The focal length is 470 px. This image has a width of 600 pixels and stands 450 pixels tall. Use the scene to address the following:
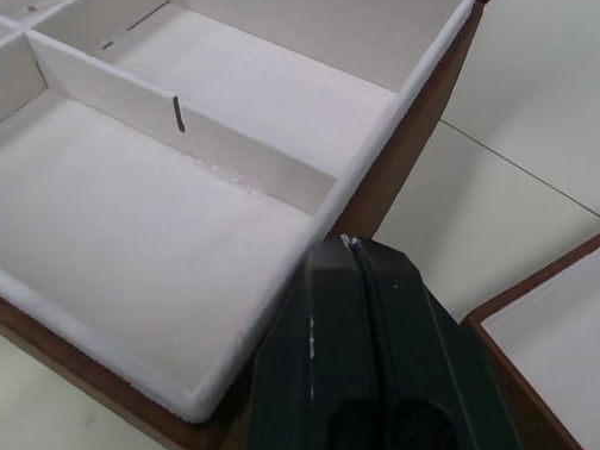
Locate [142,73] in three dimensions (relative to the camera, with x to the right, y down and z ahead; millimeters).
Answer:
(-64, -61, 186)

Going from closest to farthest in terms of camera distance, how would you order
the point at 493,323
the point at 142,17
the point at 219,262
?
the point at 493,323, the point at 219,262, the point at 142,17

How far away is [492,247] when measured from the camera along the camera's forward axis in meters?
0.169

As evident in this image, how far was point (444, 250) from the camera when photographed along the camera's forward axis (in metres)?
0.166

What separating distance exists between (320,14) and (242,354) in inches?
5.76

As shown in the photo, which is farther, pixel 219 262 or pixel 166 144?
pixel 166 144

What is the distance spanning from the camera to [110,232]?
0.509 ft

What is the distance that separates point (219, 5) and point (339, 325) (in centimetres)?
18.3

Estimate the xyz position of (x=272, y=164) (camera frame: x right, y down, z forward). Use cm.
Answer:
(-0.9, -1.9, 15.0)

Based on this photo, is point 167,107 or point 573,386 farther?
point 167,107

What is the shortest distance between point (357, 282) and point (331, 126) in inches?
4.53

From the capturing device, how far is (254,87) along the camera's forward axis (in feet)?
0.614

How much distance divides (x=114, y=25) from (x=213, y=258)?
0.377ft

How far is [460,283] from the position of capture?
15.9 centimetres

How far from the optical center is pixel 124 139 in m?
0.171

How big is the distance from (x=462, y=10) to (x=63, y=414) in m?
0.165

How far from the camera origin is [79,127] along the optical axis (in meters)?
0.173

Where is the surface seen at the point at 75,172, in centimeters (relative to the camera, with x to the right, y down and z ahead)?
(-7.9, -1.9, 16.4)

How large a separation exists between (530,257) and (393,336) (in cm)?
12.8

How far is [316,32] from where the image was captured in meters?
0.187

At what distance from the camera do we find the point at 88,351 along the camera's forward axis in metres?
0.081

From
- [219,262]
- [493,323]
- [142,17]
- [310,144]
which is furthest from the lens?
[142,17]

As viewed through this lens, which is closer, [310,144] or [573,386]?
[573,386]
